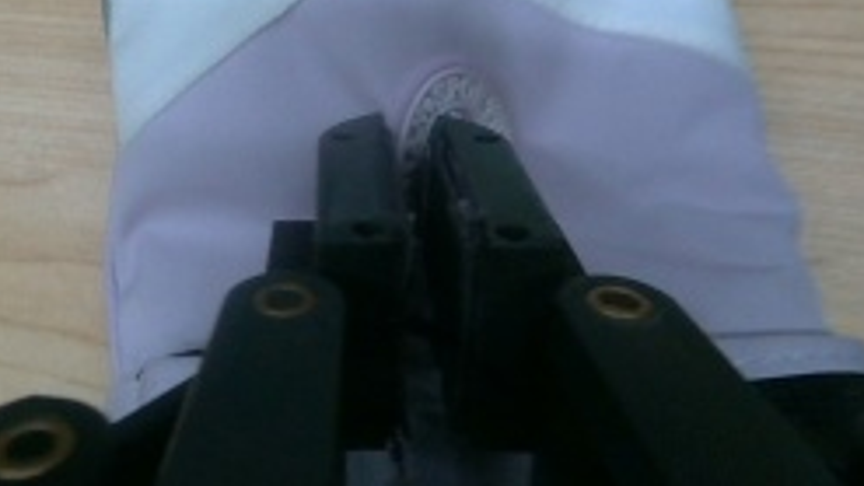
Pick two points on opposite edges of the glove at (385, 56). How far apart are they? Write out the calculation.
Actual size ≈ 8.4 cm
Opposite edges: (116, 69), (735, 40)
Size in pixels = sqrt((735 - 116)^2 + (69 - 40)^2) = 620 px
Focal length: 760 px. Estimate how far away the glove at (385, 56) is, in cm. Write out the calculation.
Distance = focal length * actual size / size in pixels = 760 * 8.4 / 620 = 10.3 cm
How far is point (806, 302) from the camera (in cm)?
9.5
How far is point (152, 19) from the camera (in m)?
0.103
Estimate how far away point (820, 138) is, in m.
0.133
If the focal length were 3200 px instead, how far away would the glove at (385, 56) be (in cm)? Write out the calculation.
Distance = focal length * actual size / size in pixels = 3200 * 8.4 / 620 = 43.4 cm
